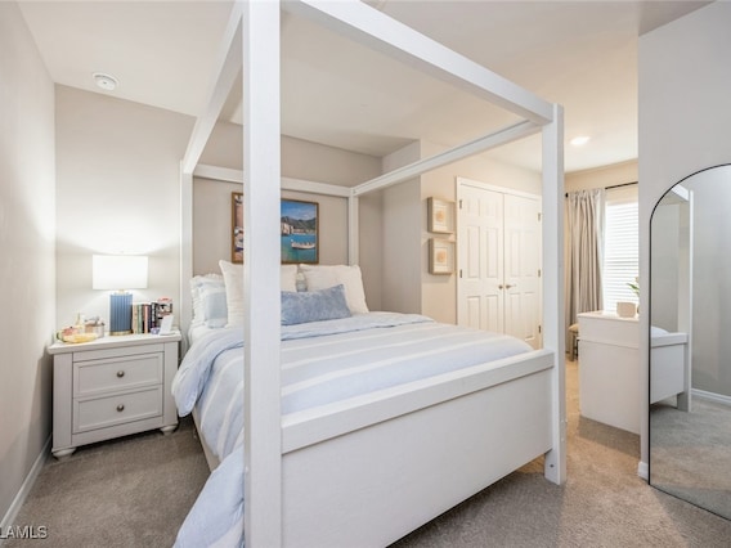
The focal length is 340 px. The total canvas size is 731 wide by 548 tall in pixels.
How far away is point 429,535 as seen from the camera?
1458 millimetres

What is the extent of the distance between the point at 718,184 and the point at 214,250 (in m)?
3.40

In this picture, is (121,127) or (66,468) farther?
(121,127)

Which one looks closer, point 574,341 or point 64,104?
point 64,104

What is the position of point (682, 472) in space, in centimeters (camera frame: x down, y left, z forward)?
(101, -161, 172)

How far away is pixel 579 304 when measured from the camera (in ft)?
15.0

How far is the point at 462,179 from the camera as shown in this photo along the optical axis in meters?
3.87

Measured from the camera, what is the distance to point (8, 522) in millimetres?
1520

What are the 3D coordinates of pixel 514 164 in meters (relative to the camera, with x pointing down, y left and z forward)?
(-1.42, -1.92, 4.42)

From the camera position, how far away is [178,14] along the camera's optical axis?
1813 mm

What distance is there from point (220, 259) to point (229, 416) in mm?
2064

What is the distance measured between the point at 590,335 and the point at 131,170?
3.83 metres

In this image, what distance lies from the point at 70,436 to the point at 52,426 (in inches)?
11.4

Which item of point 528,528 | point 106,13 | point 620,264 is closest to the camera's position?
point 528,528

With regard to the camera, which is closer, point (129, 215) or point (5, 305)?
point (5, 305)

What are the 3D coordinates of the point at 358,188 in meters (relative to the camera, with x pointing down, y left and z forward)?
(-0.88, 0.07, 3.52)

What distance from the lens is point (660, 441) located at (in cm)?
181

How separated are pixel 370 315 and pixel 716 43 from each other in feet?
8.27

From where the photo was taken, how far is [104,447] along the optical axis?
2255 millimetres

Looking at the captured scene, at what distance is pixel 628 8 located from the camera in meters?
1.76

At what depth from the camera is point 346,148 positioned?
149 inches

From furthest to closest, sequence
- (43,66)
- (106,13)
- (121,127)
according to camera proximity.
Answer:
(121,127)
(43,66)
(106,13)

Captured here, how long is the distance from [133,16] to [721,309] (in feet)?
11.1
